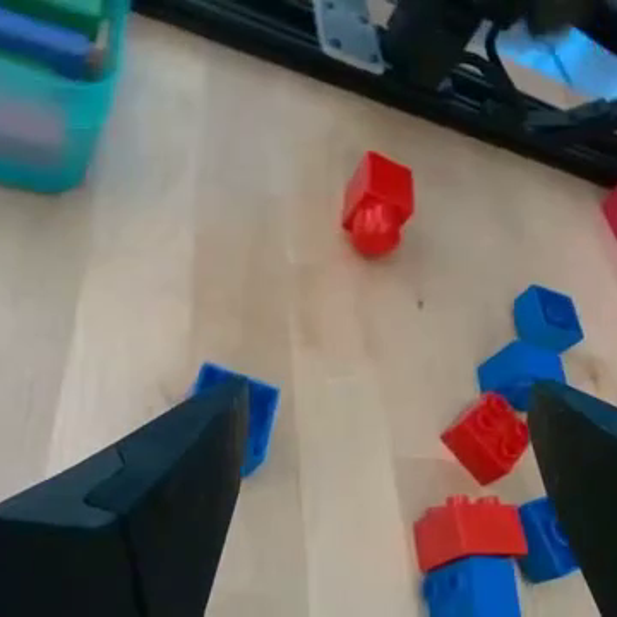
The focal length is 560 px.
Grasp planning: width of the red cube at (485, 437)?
4 cm
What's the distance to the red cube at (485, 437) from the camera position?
26 cm
